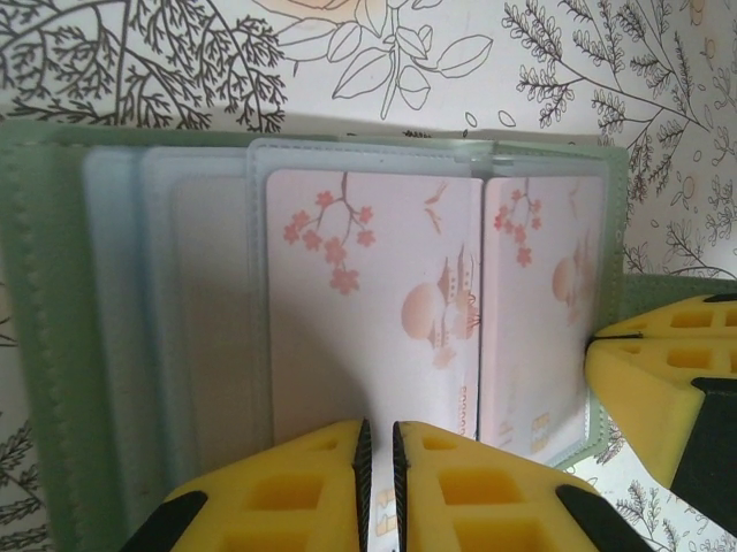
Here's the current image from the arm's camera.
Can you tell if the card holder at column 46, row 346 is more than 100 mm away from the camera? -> no
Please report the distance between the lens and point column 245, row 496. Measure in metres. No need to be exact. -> 0.07
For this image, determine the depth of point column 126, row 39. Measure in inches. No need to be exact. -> 3
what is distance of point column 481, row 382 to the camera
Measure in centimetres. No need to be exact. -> 12
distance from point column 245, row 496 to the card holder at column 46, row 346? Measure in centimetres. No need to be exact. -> 4
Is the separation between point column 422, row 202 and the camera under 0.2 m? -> yes
